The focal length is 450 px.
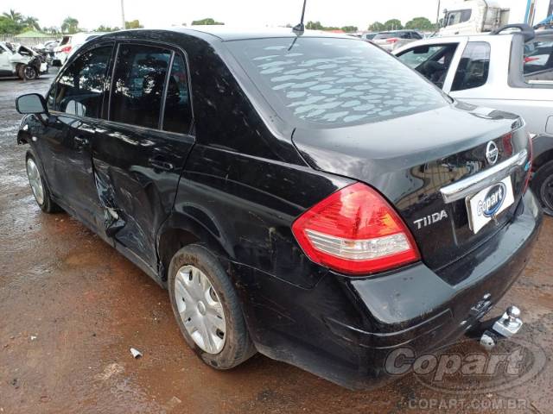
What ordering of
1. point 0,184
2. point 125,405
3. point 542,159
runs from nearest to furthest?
point 125,405
point 542,159
point 0,184

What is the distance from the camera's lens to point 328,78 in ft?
7.25

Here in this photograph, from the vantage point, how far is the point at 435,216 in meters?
1.68

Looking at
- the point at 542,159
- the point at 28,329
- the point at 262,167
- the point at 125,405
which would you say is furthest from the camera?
the point at 542,159

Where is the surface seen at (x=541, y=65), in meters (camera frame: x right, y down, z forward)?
(2.85, -1.53, 4.81)

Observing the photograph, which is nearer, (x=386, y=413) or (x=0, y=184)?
(x=386, y=413)

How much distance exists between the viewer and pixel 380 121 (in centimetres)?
198

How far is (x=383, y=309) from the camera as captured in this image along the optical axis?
5.08 ft

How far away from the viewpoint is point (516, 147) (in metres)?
2.10

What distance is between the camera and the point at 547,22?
15102mm

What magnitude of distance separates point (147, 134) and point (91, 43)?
1196 millimetres

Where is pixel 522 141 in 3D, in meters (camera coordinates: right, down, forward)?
(1.20, -0.32, 2.18)

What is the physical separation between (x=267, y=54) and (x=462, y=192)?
1.15m

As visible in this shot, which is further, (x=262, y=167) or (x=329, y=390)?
(x=329, y=390)

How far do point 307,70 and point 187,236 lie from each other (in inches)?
40.5

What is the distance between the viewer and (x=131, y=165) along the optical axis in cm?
255

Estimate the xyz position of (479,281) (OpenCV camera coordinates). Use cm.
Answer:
(82, 30, 180)

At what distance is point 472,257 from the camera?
1877 mm

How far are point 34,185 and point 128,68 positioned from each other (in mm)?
2407

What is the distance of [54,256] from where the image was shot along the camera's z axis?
365 centimetres

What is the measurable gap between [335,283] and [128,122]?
1719mm

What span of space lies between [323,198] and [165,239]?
3.77 feet

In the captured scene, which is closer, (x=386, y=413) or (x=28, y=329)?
(x=386, y=413)
